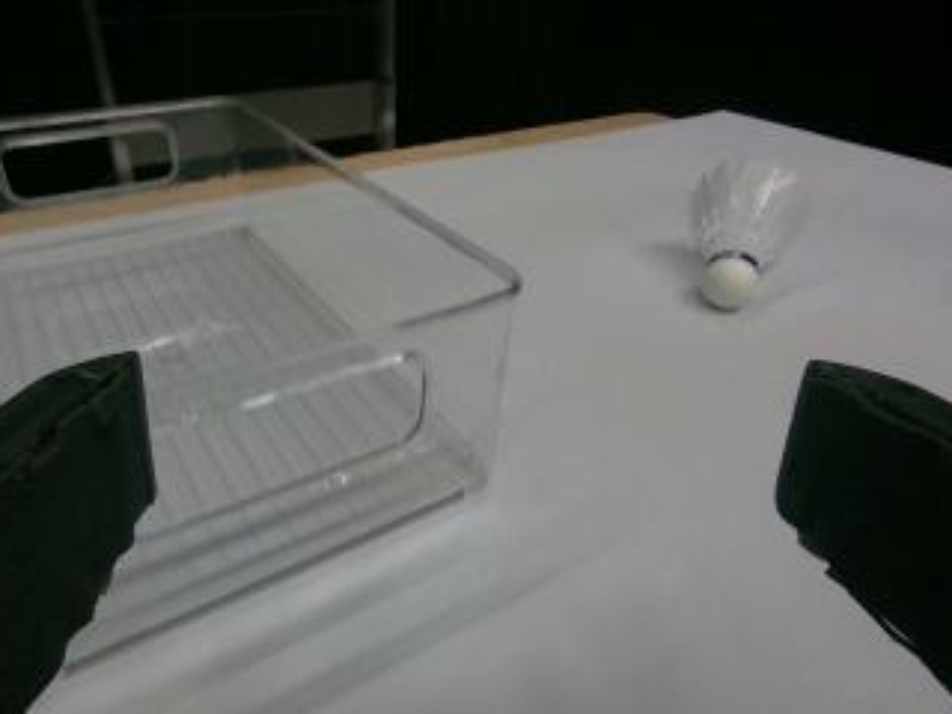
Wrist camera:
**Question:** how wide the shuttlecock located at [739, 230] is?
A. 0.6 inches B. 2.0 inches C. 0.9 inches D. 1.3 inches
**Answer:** B

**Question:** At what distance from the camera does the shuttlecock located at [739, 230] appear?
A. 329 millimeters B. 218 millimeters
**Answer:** A

